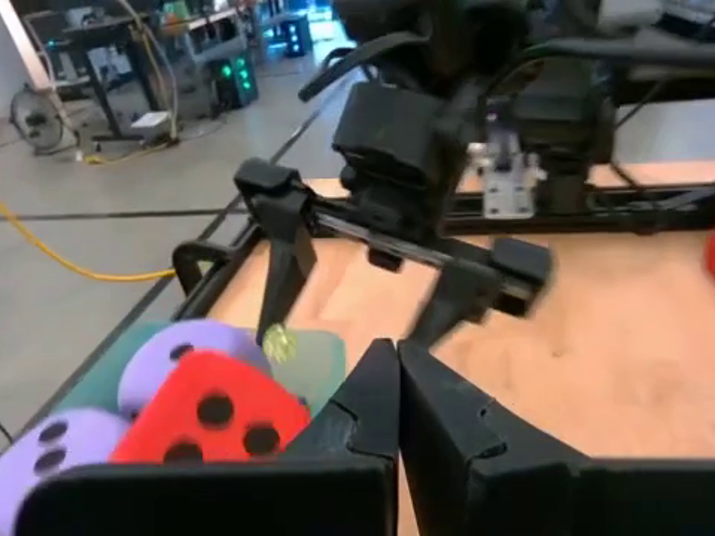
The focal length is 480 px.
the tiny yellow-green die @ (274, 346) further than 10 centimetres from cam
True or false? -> True.
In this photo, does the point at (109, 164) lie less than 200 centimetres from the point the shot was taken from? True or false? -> False.
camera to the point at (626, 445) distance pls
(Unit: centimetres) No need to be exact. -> 31 centimetres.
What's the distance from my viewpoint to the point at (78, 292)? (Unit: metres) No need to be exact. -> 2.13 metres.
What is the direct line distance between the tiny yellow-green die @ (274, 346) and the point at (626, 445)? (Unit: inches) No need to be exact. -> 9 inches.
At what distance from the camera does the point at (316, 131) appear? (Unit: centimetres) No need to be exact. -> 347 centimetres.
